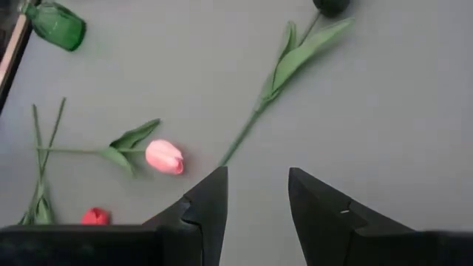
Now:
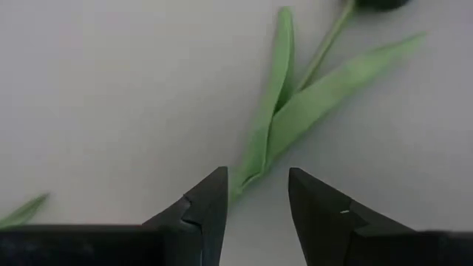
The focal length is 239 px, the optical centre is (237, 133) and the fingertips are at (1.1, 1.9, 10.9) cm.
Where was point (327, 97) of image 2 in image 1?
[303, 50]
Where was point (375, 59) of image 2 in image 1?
[329, 33]
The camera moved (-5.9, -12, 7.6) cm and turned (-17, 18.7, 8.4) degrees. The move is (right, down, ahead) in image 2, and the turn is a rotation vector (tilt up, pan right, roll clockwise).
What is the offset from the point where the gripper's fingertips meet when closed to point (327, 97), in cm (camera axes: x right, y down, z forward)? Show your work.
In image 1: (303, 50)
Lens distortion: small
Without the rotation = (303, 50) rotated by (17, -18.7, -8.4) degrees = (207, -42)
Shift in y = -42 - 97 = -139 px
Pixels from centre = -42 - 133 = -175 px
Depth = (focal length · move down - pixels from centre · move ahead) / shift = (239 · (-12) - (-175) · 7.6) / (-139) = (-2868 - (-1330)) / (-139) = -1538 / (-139) = 11.1 cm
Right of the camera = (x - centre x) · depth / focal length = (327 - 237) · 11.1 / 239 = 4.2 cm
Down from the camera = (y - centre y) · depth / focal length = (97 - 133) · 11.1 / 239 = -1.7 cm
From the fingertips = (right, down, depth) - fingertips = (4.2, -1.7, 11.1) - (1.1, 1.9, 10.9) = (3.1, -3.6, 0.2) cm
Between the fingers? no
